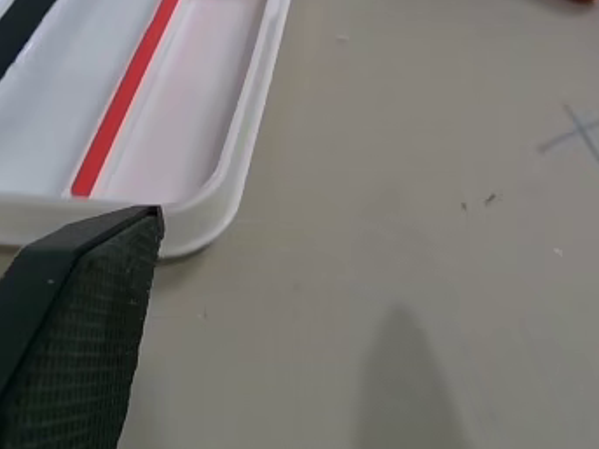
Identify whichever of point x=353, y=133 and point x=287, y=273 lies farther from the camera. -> The more distant is point x=353, y=133.
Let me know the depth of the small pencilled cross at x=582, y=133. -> Approximately 7.9in.
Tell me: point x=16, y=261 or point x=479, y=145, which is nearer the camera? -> point x=16, y=261
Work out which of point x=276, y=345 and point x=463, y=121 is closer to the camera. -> That's point x=276, y=345.
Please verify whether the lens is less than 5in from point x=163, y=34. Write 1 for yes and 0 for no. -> 0
